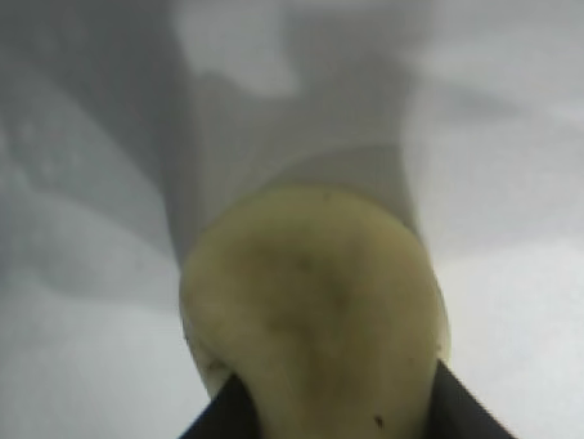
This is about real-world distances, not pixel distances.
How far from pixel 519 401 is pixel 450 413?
0.06m

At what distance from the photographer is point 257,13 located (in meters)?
0.12

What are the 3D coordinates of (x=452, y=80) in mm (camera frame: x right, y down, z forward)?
(29, -25, 118)

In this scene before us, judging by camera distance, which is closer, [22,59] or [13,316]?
[22,59]

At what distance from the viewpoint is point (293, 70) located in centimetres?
12.2

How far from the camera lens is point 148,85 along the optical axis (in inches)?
5.04

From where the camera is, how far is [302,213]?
0.12m

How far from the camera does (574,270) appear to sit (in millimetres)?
130

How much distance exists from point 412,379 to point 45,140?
0.09 meters

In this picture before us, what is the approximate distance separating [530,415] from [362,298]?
0.214 ft

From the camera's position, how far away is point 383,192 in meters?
0.13

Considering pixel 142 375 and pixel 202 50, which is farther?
pixel 142 375

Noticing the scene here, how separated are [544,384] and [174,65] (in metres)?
0.10

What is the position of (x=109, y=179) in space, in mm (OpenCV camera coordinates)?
(-37, -8, 138)

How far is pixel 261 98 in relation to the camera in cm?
12.5

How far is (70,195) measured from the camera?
0.14 m

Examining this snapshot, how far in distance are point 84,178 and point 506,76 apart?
8.5 cm

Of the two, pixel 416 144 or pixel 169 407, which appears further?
pixel 169 407

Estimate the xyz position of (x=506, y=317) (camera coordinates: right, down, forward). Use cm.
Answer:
(4.5, 2.1, 13.7)

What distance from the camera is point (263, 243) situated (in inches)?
4.72
